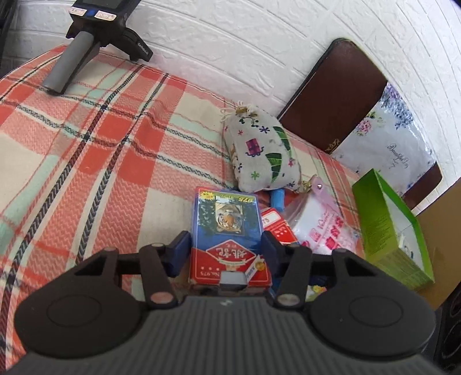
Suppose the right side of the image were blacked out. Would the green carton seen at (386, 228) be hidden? yes
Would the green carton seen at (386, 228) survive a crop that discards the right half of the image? no
